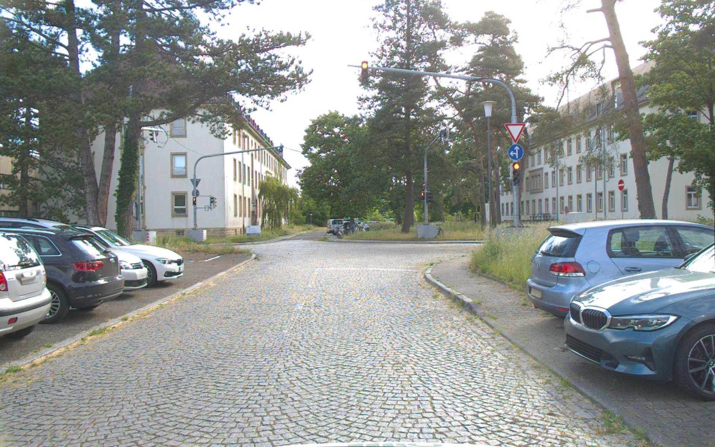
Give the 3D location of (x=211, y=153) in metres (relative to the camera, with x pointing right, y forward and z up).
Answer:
(-14.03, 55.59, 5.85)

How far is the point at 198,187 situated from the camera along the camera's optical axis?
182ft

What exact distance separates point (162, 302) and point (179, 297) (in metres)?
1.06

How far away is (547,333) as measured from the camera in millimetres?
8273

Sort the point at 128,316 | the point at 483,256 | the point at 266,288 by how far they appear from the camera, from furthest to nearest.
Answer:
the point at 483,256, the point at 266,288, the point at 128,316

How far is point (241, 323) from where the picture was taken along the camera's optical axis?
370 inches

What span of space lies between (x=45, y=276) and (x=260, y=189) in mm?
66810

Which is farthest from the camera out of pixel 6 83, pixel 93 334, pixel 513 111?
pixel 513 111

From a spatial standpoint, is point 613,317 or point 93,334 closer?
point 613,317

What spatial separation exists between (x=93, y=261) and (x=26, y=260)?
1.61 m

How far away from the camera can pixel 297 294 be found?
1294 cm

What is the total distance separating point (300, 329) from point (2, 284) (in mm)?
3809

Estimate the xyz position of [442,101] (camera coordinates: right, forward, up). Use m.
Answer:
(6.04, 46.05, 8.68)

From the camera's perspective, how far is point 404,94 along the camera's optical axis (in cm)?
4752

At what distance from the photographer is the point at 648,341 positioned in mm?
5263

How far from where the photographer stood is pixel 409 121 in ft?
162

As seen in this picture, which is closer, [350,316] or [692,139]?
[350,316]

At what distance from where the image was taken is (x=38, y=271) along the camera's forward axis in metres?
7.88

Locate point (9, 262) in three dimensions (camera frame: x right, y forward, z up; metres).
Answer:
(-4.80, 8.14, -0.56)

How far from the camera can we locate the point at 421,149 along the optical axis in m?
49.5

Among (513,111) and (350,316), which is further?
(513,111)

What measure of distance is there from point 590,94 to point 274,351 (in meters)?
24.5

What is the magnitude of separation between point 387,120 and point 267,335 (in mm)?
41331
